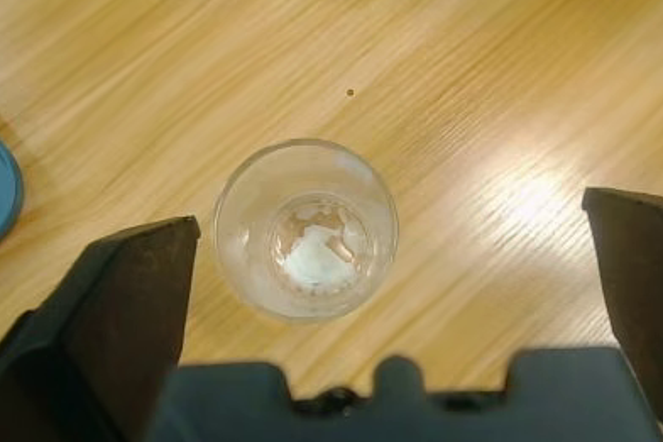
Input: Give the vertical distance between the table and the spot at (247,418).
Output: 22cm
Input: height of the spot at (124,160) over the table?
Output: 0cm
